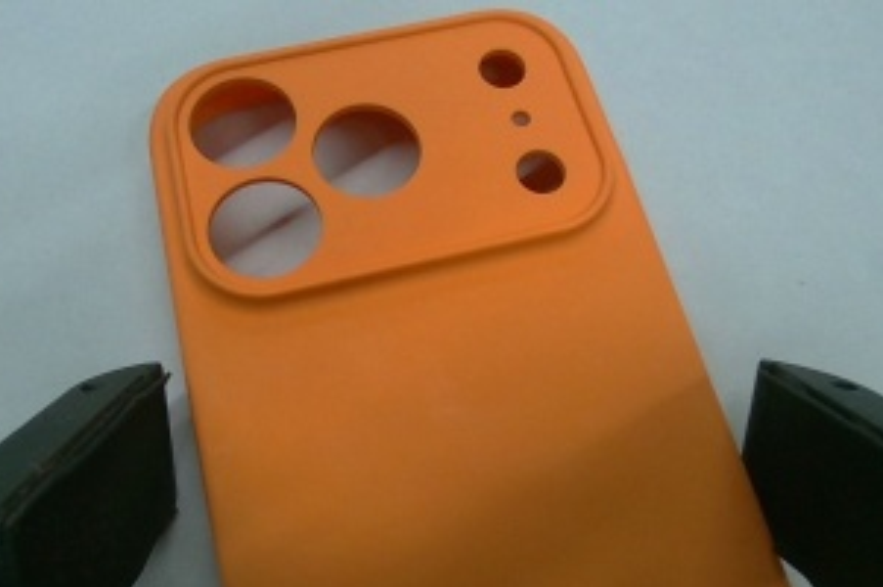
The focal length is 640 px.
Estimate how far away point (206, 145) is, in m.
0.11
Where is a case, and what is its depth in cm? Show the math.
Position in the image: (473, 441)
Endpoints: (199, 439), (696, 351)
Span in the image = √((696 − 199)² + (439 − 351)²) = 505 px
Real span ≈ 7.4 cm
Depth = focal length × real span ÷ span in the image = 640 × 7.4 ÷ 505 = 9.4 cm
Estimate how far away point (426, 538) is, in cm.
8.8
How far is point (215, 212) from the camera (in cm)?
11.1
